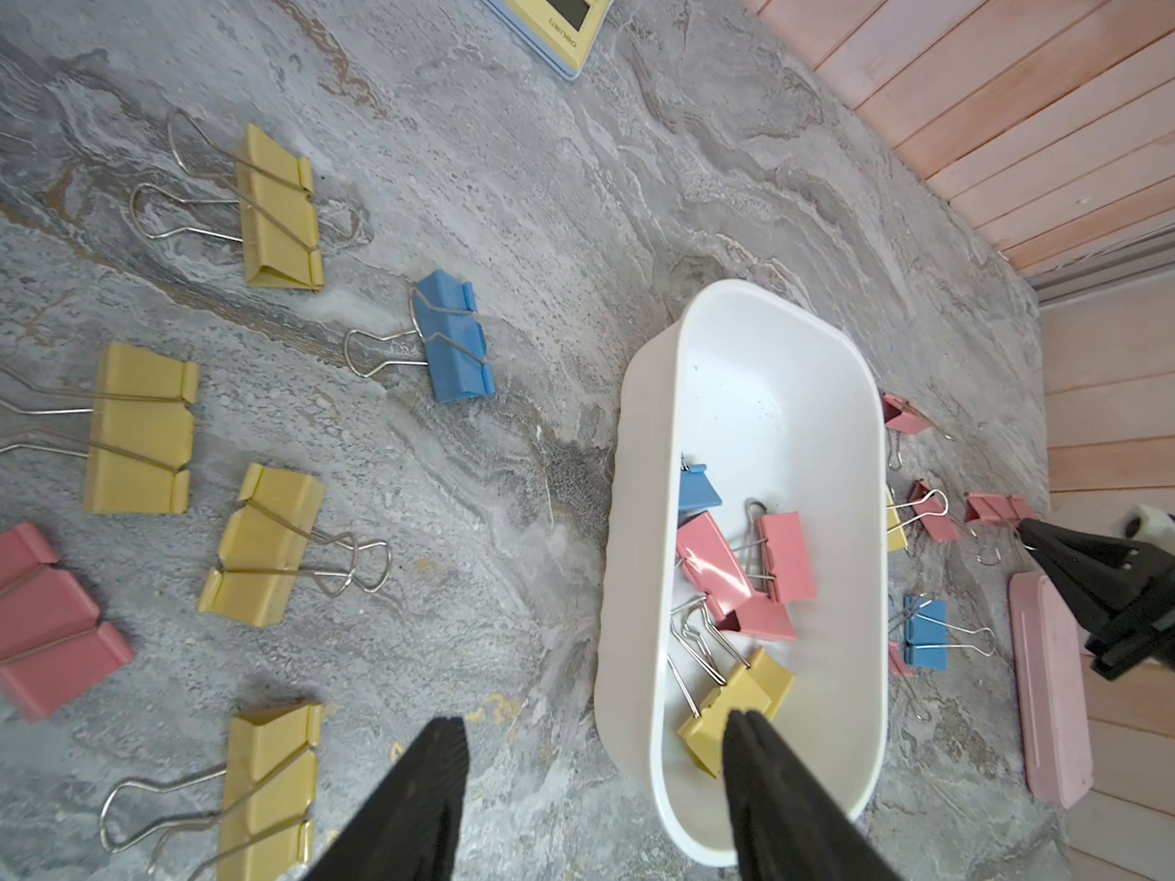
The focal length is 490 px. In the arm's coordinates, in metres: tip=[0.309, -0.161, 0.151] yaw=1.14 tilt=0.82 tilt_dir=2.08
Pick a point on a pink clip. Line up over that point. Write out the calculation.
Pink clip: at (712, 567)
Where the gripper would land: (425, 626)
Gap right in the picture ≈ 0.144 m
Gap up in the picture ≈ 0.019 m
Picture right, in the arm's axes = (cos(yaw), sin(yaw)) = (cos(1.14), sin(1.14)) = (0.418, 0.909)
Picture up, in the arm's axes = (-sin(yaw), cos(yaw)) = (-0.909, 0.418)
Move = gap right × picture right + gap up × picture up = 0.144 × (0.418, 0.909) + 0.019 × (-0.909, 0.418) = (0.043, 0.139) m
Goal = tip + move = (0.309, -0.161) + (0.043, 0.139) = (0.352, -0.022) m
Distance to move = √(0.043² + 0.139²) = 0.145 m
Lined up already (within 0.02 m)? 0.145 ≥ 0.02, so no
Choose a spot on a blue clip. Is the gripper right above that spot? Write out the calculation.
Blue clip: at (927, 634)
Where the gripper would land: (425, 626)
Gap right in the picture ≈ 0.384 m
Gap up in the picture ≈ -0.038 m
Picture right, in the arm's axes = (cos(yaw), sin(yaw)) = (cos(1.14), sin(1.14)) = (0.418, 0.909)
Picture up, in the arm's axes = (-sin(yaw), cos(yaw)) = (-0.909, 0.418)
Move = gap right × picture right + gap up × picture up = 0.384 × (0.418, 0.909) + (-0.038) × (-0.909, 0.418) = (0.195, 0.333) m
Goal = tip + move = (0.309, -0.161) + (0.195, 0.333) = (0.504, 0.172) m
Distance to move = √(0.195² + 0.333²) = 0.386 m
Lined up (within 0.02 m)? 0.386 ≥ 0.02, so no
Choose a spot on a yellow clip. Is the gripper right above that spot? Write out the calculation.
Yellow clip: at (281, 255)
Where the gripper would land: (425, 626)
Gap right in the picture ≈ -0.063 m
Gap up in the picture ≈ 0.132 m
Picture right, in the arm's axes = (cos(yaw), sin(yaw)) = (cos(1.14), sin(1.14)) = (0.418, 0.909)
Picture up, in the arm's axes = (-sin(yaw), cos(yaw)) = (-0.909, 0.418)
Move = gap right × picture right + gap up × picture up = -0.063 × (0.418, 0.909) + 0.132 × (-0.909, 0.418) = (-0.146, -0.002) m
Goal = tip + move = (0.309, -0.161) + (-0.146, -0.002) = (0.163, -0.163) m
Distance to move = √((-0.146)² + (-0.002)²) = 0.146 m
Lined up (within 0.02 m)? 0.146 ≥ 0.02, so no
